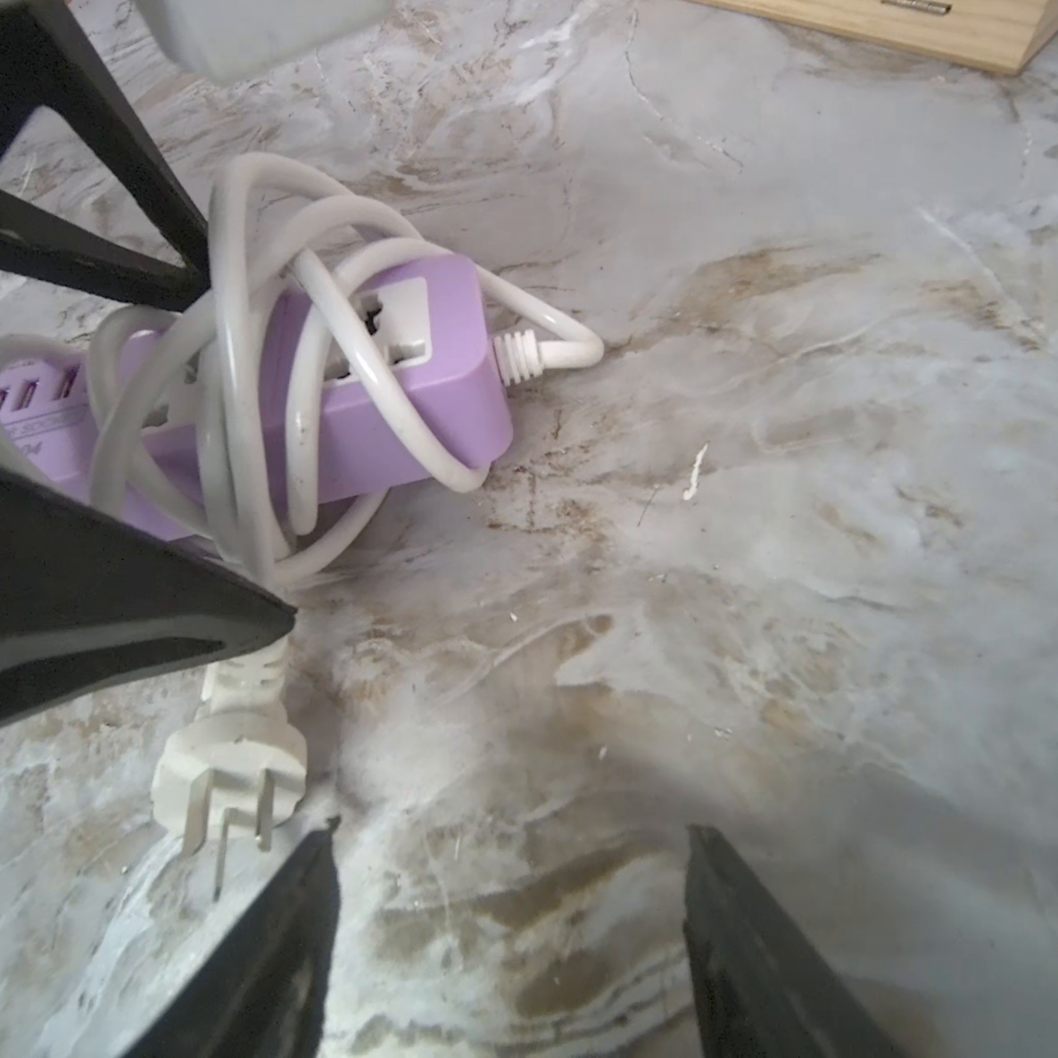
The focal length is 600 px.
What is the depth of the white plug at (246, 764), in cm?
13.6
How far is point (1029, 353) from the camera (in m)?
0.17
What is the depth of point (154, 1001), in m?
0.14
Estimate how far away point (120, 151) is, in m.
0.14
